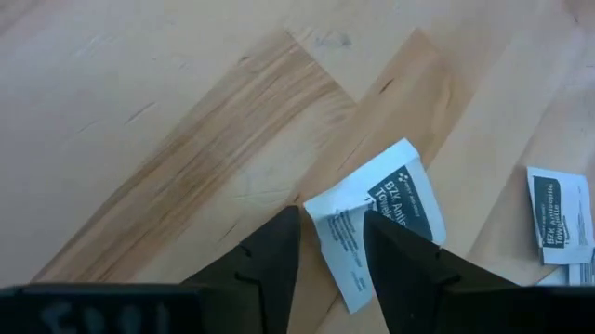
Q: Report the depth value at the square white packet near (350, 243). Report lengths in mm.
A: 115 millimetres
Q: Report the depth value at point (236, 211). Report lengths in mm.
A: 102 millimetres
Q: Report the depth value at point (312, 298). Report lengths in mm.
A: 112 millimetres
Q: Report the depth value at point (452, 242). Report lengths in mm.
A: 136 millimetres
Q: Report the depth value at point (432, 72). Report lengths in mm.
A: 132 millimetres
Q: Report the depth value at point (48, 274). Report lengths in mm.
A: 83 millimetres
